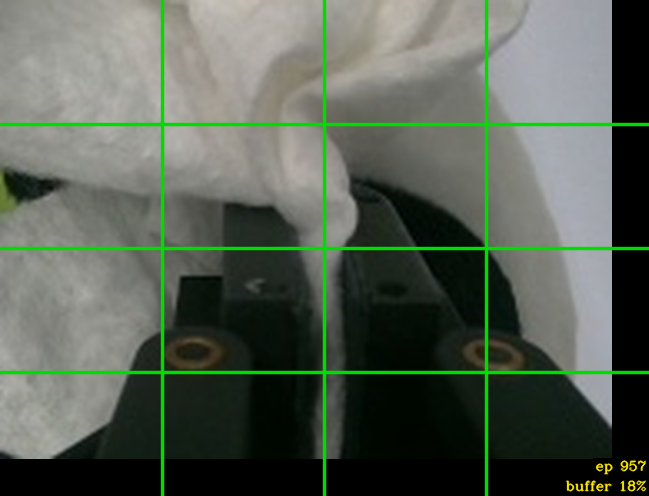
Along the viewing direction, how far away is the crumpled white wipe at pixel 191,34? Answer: Seen from the camera, the crumpled white wipe at pixel 191,34 lies at a depth of 11.7 cm.
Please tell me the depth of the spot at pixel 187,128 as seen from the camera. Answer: Seen from the camera, the spot at pixel 187,128 lies at a depth of 10.3 cm.
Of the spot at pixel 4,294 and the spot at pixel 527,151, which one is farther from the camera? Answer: Of the two, the spot at pixel 527,151 and the spot at pixel 4,294, the farther is the spot at pixel 527,151.
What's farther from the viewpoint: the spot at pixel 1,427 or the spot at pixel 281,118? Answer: From the camera's viewpoint, the farther of the spot at pixel 1,427 and the spot at pixel 281,118 is the spot at pixel 1,427.
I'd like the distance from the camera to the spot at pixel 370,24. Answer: From the viewpoint of this photo, the spot at pixel 370,24 is 10.9 cm away.
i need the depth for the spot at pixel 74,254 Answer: The range from the camera to the spot at pixel 74,254 is 13.6 cm.
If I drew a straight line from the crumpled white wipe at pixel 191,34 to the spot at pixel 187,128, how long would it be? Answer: Measured point to point, the crumpled white wipe at pixel 191,34 and the spot at pixel 187,128 are 2.3 cm apart.
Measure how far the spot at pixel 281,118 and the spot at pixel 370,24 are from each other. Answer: The straight-line distance between the spot at pixel 281,118 and the spot at pixel 370,24 is 2.4 cm.
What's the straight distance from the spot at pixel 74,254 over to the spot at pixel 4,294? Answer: In the real scene, the spot at pixel 74,254 and the spot at pixel 4,294 are separated by 1.5 cm, point to point.
